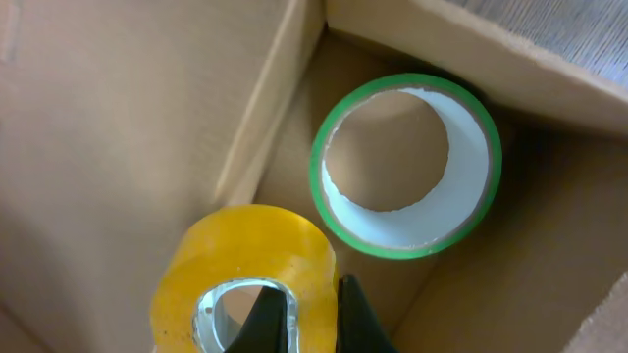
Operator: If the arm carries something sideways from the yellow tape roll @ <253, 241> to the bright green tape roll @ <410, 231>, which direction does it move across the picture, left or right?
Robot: right
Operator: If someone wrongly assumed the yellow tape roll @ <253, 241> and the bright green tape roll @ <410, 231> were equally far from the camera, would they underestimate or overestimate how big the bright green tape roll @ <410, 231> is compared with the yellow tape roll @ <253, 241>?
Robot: underestimate
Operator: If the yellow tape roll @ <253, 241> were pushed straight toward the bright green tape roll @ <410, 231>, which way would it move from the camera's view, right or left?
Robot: right
